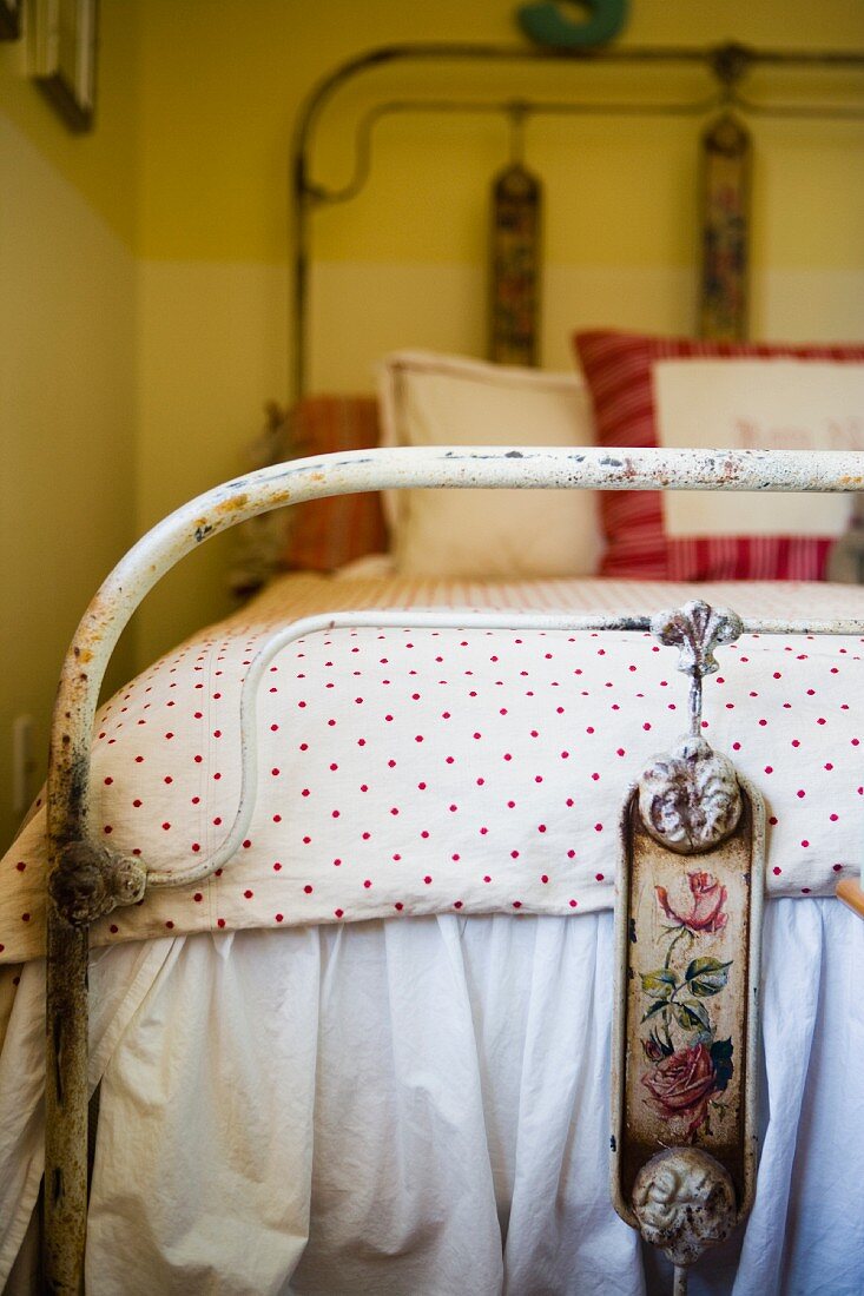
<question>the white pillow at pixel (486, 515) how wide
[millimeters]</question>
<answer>392</answer>
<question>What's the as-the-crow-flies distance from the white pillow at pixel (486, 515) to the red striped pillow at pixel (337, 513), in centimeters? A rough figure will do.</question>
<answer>36</answer>
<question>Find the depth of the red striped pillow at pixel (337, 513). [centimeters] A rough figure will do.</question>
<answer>289</answer>
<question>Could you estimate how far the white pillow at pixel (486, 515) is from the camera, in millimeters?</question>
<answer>2629</answer>
